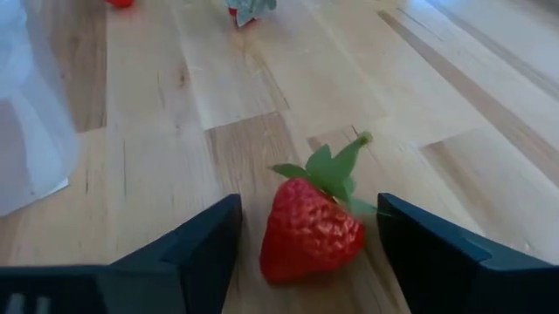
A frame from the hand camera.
Prompt: How far does the strawberry at 311,228 lie from the point of view of this shot, in inches? Leave out the unit.
Response: 3.2

Prompt: Say how much deeper the spot at 258,28 sits than the spot at 269,126. I need it in inches. Leave out the unit.
Response: 1.9

Prompt: Which object lies further away from the lens, the bare table at 157,131 or the spot at 434,26?
Response: spot at 434,26

Prompt: does the spot at 266,289 exceed 6 inches in distance from the camera
Response: no

Prompt: Distance from camera to the spot at 490,179: does it exceed 8 inches?
Response: no

Prompt: Say whether the spot at 72,111 sits closer to the lens than the spot at 341,214 does.
Response: no

